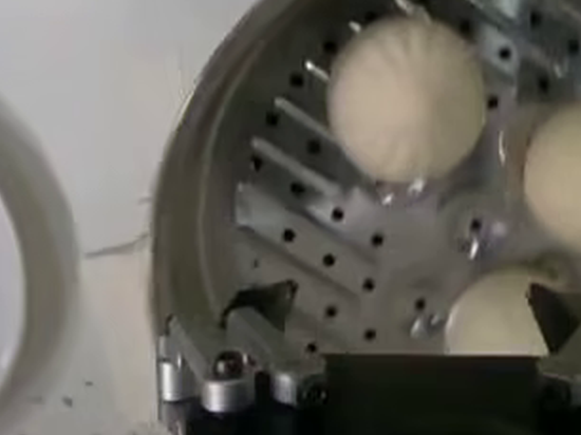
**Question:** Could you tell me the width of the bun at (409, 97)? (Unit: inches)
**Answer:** Around 3.0 in, I'd say.

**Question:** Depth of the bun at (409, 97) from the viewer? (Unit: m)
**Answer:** Around 0.270 m.

